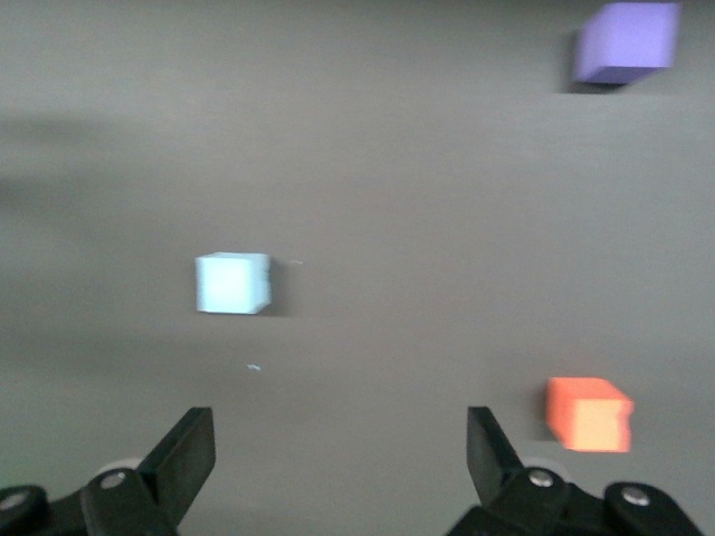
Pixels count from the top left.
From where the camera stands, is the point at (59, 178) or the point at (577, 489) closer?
Measured from the camera, the closer of the point at (59, 178) and the point at (577, 489) is the point at (577, 489).
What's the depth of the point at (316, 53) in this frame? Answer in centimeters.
Judging by eye, the point at (316, 53) is 50.3 cm from the camera.
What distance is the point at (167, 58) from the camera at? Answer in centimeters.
Relative to the camera, the point at (167, 58) sits at a depth of 51.6 cm.
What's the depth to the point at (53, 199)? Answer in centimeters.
Looking through the camera, the point at (53, 199) is about 55.2 cm away.
